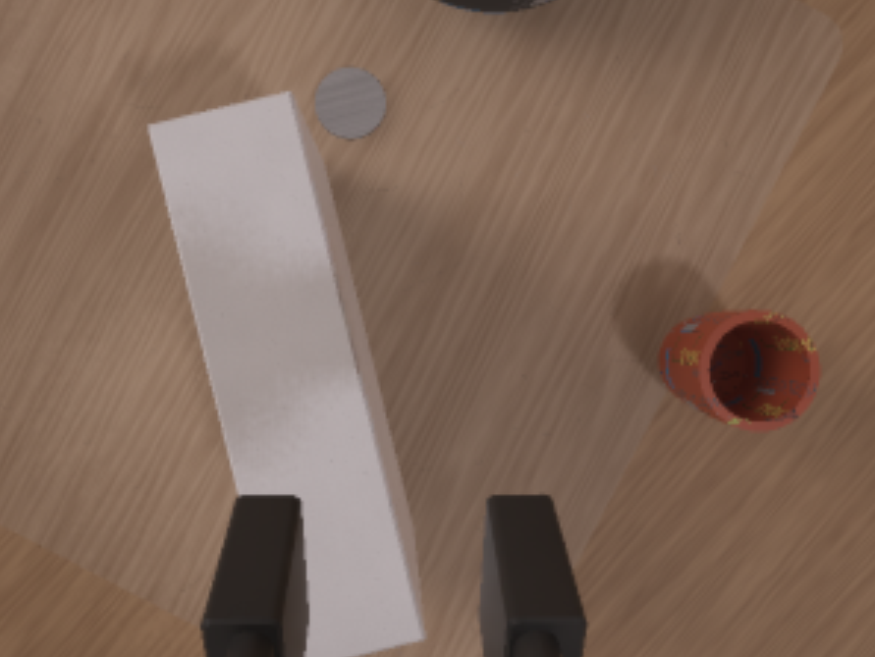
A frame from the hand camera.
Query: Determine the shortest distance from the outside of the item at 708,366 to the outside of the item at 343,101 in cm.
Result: 12.8
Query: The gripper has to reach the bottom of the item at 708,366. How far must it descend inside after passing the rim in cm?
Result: 3.8
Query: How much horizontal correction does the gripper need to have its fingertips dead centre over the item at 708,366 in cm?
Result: 11.4
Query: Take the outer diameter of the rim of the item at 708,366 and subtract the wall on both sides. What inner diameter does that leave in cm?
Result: 3.1
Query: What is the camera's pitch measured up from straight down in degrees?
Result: 4
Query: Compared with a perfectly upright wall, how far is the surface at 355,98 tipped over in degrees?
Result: 90
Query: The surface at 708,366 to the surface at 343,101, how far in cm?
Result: 15.2
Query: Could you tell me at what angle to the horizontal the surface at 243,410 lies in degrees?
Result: 0
